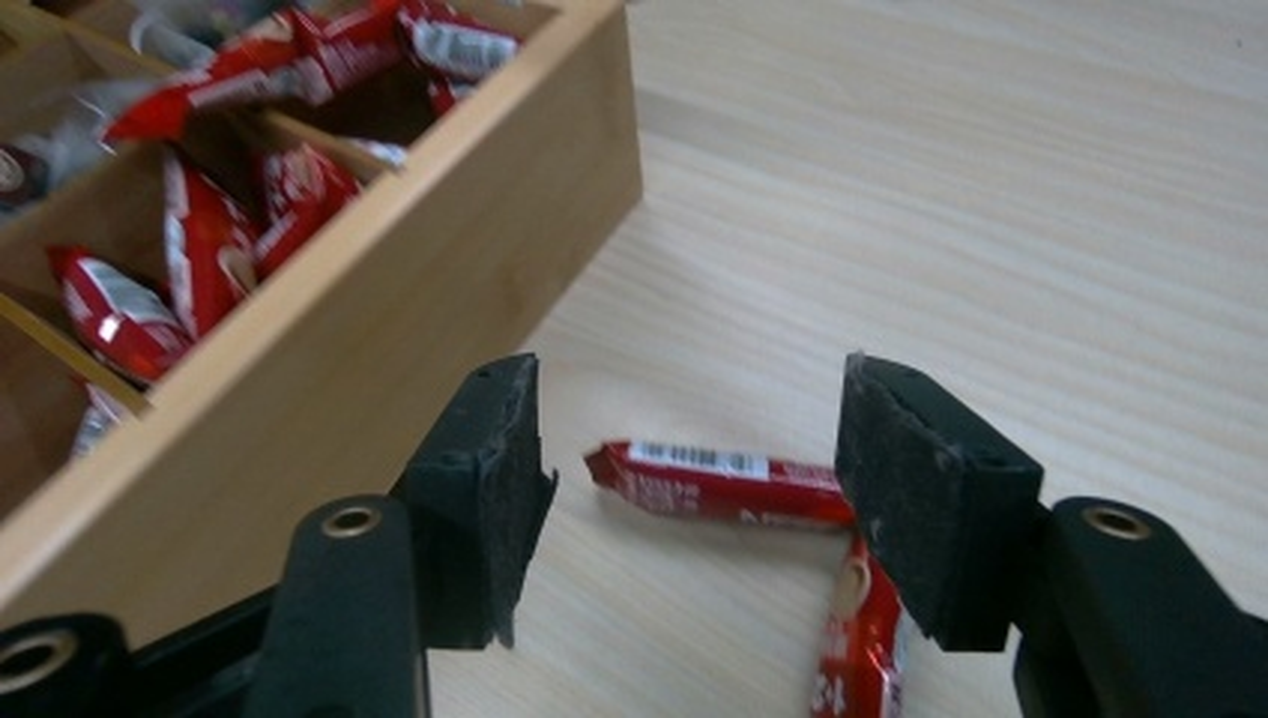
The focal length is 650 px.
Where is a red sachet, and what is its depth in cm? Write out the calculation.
Location: (674, 480)
Endpoints: (717, 516), (724, 453)
Span in the image = √((724 - 717)² + (516 - 453)²) = 63 px
Actual span ≈ 1.6 cm
Distance from the camera = focal length × actual span / span in the image = 650 × 1.6 / 63 = 16.5 cm
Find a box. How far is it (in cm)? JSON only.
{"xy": [282, 426], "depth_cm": 13.5}
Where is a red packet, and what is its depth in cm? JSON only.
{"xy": [207, 231], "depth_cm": 14.5}
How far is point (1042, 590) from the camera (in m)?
0.066
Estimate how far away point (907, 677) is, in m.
0.149
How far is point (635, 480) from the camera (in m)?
0.159
